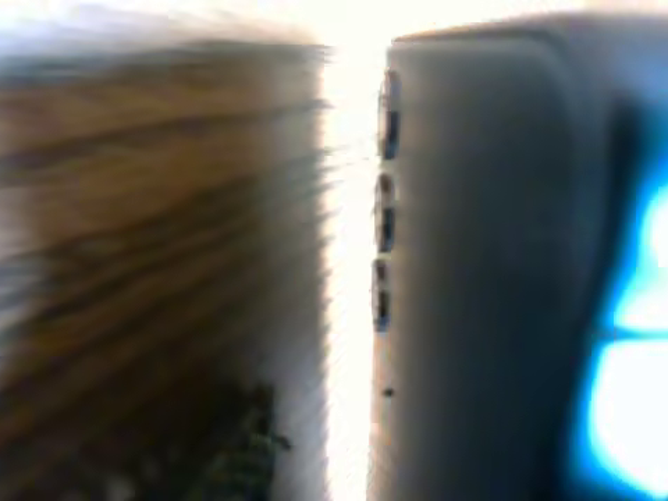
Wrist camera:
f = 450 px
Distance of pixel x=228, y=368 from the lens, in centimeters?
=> 8.5 cm.
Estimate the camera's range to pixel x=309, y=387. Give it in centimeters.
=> 11.4 cm.
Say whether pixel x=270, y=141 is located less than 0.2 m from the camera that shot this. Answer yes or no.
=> Yes.
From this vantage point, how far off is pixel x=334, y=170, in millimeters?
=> 105 mm.
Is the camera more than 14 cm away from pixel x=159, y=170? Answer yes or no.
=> No.
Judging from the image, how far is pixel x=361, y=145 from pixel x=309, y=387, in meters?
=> 0.062 m.
